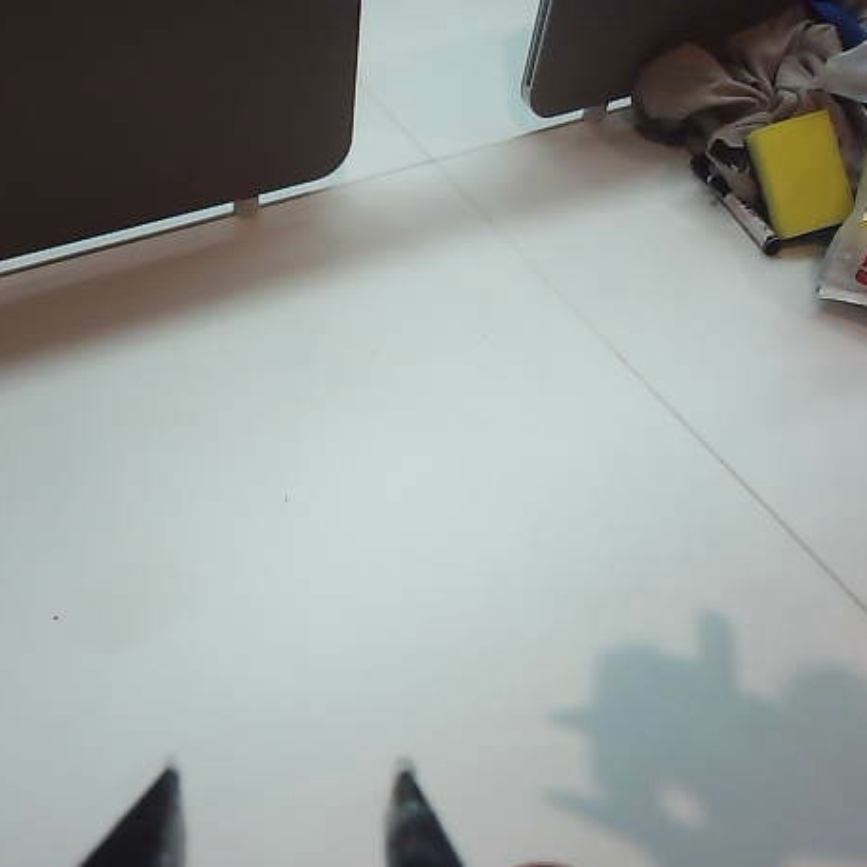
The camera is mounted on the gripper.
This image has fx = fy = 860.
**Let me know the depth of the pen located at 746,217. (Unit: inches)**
about 32.9 in

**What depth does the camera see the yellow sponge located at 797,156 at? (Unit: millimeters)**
about 796 mm

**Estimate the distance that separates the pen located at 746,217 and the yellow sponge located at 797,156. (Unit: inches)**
about 2.6 in

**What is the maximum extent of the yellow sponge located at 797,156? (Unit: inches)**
about 4.1 in

